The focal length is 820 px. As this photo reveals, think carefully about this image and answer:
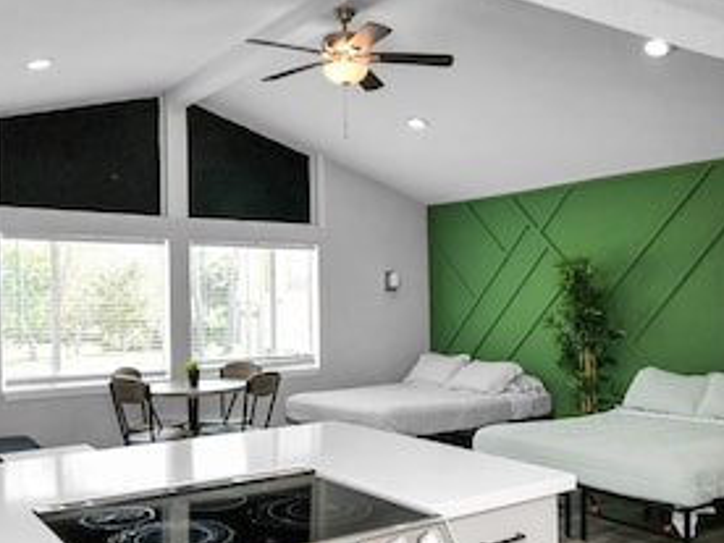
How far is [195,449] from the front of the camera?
2570 mm

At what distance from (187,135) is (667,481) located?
4.97 m

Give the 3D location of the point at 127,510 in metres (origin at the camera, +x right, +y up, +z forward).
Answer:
(-0.55, -0.57, 1.92)

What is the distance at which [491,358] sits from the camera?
26.1 ft

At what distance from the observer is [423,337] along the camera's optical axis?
879cm

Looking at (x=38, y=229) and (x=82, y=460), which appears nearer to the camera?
(x=82, y=460)

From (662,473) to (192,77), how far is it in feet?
15.2

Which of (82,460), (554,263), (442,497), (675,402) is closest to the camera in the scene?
(442,497)

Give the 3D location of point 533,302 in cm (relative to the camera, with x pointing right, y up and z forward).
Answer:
(158, -29, 746)

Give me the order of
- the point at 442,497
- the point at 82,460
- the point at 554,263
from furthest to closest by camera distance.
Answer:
the point at 554,263
the point at 82,460
the point at 442,497

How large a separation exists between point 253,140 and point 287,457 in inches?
223

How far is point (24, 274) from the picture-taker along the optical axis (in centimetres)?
656

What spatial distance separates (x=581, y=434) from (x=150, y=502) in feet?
11.8

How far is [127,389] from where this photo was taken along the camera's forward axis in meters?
5.93

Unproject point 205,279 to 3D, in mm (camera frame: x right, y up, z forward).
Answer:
(-1420, -79, 7492)

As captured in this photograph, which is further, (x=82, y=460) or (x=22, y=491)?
(x=82, y=460)

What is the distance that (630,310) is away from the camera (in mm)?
6539

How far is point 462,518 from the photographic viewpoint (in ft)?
6.35

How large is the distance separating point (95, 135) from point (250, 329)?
2221 mm

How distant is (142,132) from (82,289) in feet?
4.70

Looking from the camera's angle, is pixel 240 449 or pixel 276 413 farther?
pixel 276 413

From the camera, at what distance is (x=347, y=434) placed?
2.84 metres

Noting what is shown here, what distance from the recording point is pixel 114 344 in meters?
6.96
